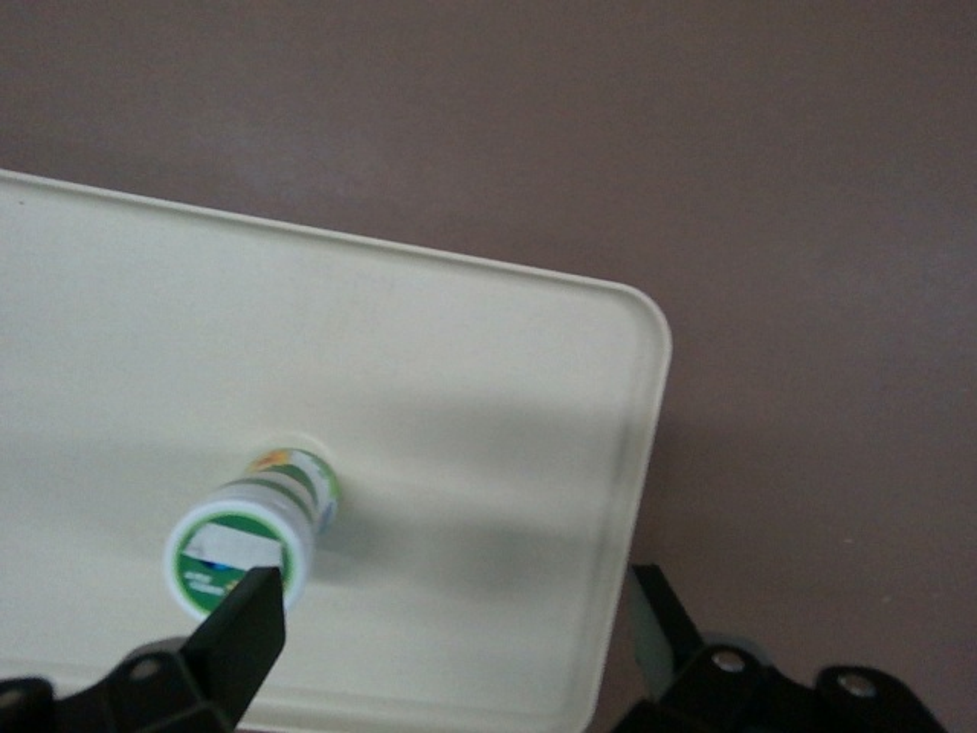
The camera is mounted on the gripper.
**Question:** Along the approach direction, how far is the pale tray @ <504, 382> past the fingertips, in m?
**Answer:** 0.162 meters

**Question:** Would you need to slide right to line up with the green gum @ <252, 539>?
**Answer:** No

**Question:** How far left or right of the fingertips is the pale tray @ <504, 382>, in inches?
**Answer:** Right 0.5 inches

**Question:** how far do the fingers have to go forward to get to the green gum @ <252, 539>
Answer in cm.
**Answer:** 6.3 centimeters

